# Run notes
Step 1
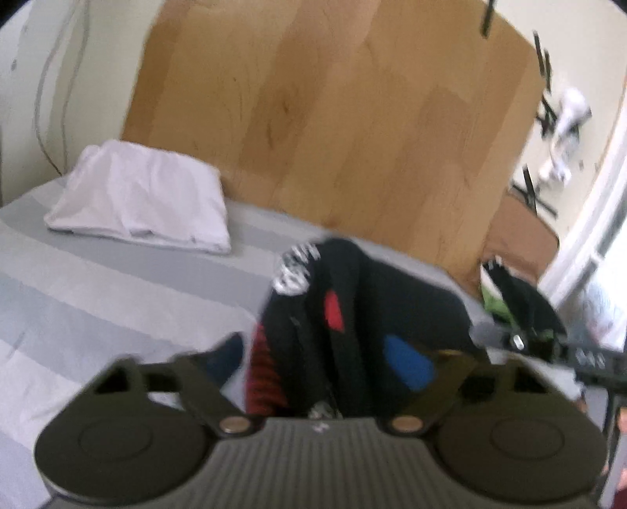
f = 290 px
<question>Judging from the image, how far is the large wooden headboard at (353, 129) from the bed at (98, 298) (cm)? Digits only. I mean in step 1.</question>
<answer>45.4</answer>
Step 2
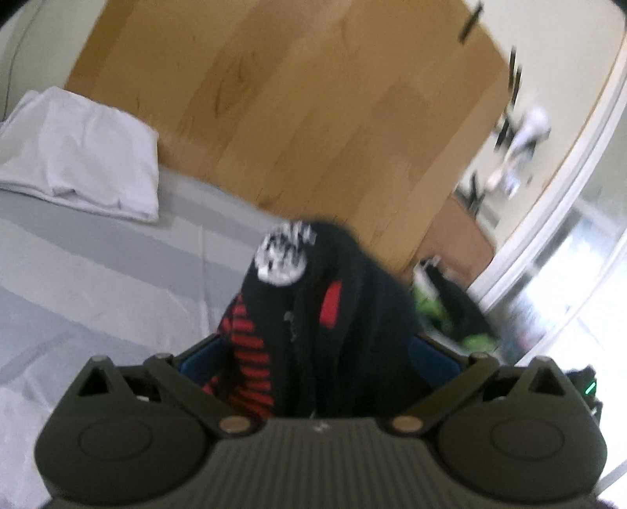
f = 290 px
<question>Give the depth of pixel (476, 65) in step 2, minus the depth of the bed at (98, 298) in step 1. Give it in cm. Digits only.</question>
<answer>23.2</answer>
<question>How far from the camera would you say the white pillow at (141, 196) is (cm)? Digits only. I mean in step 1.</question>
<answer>30.7</answer>
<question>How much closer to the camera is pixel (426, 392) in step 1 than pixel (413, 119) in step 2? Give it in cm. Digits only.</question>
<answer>40.6</answer>
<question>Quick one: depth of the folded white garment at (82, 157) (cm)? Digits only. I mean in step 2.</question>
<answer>21.7</answer>
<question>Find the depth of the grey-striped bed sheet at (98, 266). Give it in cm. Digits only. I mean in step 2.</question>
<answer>17.4</answer>
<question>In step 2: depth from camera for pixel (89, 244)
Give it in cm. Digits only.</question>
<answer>18.1</answer>
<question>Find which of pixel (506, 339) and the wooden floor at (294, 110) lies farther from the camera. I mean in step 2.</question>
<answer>pixel (506, 339)</answer>
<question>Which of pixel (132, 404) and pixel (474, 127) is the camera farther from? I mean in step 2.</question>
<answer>pixel (474, 127)</answer>
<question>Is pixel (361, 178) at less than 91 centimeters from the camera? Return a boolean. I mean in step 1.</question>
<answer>true</answer>
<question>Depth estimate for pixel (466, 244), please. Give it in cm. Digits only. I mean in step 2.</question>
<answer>72.4</answer>
